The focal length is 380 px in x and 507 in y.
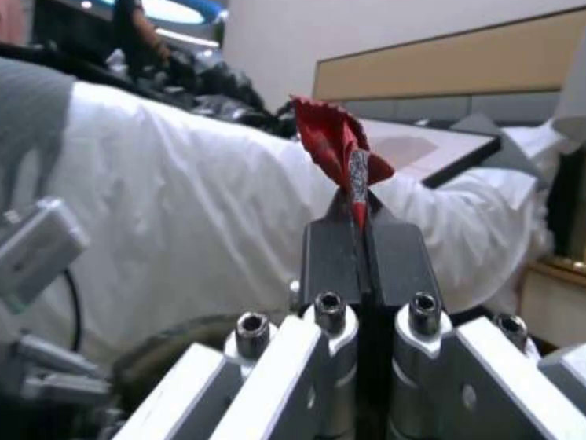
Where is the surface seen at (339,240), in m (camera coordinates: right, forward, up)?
(0.015, 0.123, -0.005)

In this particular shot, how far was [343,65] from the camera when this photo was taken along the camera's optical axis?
2.085 meters

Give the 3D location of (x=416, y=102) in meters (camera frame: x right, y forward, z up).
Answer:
(0.560, 1.686, 0.399)

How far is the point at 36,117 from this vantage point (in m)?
0.460

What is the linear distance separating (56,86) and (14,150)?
81 mm

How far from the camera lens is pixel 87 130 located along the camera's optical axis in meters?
0.492

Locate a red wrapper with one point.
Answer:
(332, 133)

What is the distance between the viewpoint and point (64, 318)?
480 millimetres

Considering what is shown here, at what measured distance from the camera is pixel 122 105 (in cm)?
53.6

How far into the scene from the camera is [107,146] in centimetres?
50.4

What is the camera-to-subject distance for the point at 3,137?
0.444 metres

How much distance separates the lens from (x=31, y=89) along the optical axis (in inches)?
18.45
